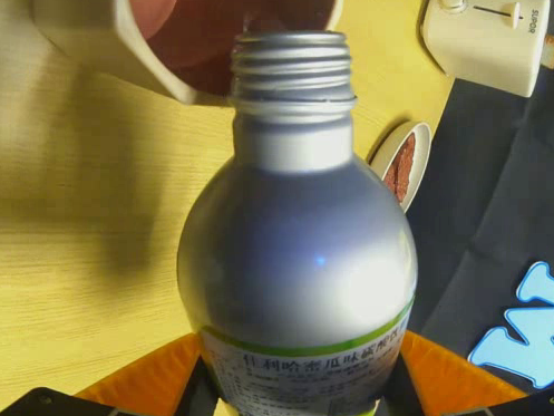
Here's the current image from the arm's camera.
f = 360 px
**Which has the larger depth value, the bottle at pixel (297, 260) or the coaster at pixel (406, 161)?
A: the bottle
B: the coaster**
B

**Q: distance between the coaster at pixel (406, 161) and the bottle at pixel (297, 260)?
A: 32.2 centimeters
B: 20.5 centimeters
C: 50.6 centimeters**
C

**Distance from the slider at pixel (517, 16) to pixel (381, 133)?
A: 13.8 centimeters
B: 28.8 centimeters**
B

